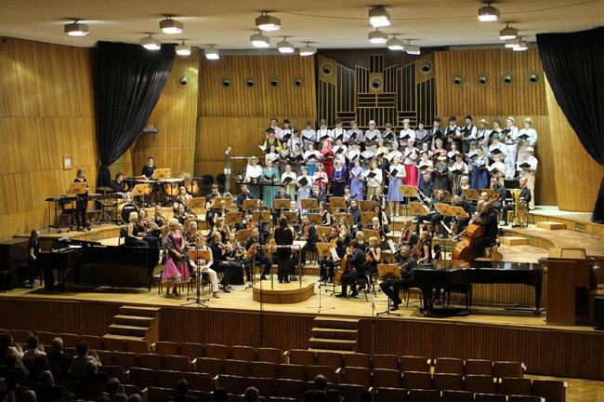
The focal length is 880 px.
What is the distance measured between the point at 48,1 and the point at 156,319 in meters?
5.32

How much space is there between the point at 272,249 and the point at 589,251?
5451 millimetres

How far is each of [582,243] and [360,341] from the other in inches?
189

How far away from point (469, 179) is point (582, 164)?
2473 mm

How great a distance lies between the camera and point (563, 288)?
519 inches

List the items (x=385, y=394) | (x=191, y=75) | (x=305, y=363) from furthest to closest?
(x=191, y=75) > (x=305, y=363) > (x=385, y=394)

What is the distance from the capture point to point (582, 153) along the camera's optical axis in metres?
18.4

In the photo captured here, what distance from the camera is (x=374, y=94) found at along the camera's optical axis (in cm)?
2303

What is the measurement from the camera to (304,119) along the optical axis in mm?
23234

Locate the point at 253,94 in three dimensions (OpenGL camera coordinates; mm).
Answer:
(-1293, 2821, -23266)

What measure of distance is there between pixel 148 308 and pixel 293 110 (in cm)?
985

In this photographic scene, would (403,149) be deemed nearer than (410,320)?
No

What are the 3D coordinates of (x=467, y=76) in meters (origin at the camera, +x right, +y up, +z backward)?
(4.18, 3.13, -22.14)

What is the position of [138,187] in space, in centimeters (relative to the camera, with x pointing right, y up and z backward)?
(-349, 29, -1877)

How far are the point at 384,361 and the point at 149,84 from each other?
11512mm

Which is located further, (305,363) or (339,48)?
(339,48)

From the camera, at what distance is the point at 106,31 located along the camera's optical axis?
17.5m

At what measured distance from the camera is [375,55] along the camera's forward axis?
2298 centimetres

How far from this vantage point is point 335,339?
1360cm

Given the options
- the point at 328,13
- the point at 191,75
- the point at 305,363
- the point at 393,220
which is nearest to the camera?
the point at 305,363

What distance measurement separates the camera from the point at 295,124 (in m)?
23.3

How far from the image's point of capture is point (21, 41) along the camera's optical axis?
59.7 feet

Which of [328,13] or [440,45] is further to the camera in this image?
[440,45]
